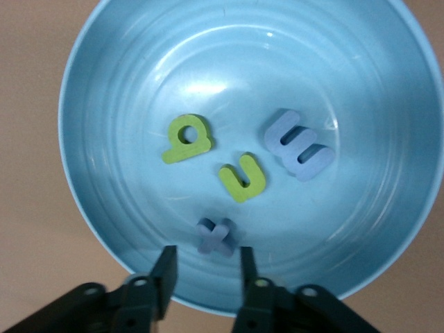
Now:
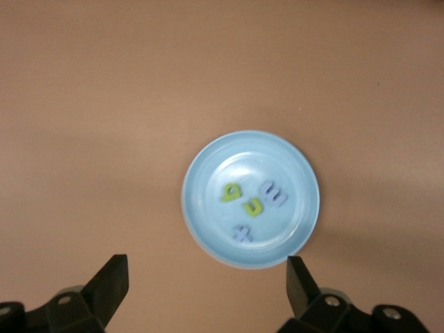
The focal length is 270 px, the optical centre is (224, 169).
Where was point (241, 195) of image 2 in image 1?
[213, 145]
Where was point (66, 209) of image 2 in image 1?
out of view
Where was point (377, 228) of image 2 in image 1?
out of view
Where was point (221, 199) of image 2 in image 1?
[165, 154]
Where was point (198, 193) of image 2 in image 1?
[108, 137]
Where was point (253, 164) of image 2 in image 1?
[248, 63]
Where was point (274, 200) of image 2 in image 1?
[301, 161]
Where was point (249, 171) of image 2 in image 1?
[236, 83]
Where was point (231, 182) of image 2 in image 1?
[189, 112]
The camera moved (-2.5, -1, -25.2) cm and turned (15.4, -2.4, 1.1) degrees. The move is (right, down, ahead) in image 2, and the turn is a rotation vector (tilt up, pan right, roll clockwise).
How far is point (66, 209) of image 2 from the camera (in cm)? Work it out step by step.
In image 1: out of view, so can't triangulate
Estimated depth ≈ 48.7 cm
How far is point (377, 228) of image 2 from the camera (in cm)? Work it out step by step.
In image 1: out of view, so can't triangulate
Estimated depth ≈ 37.5 cm
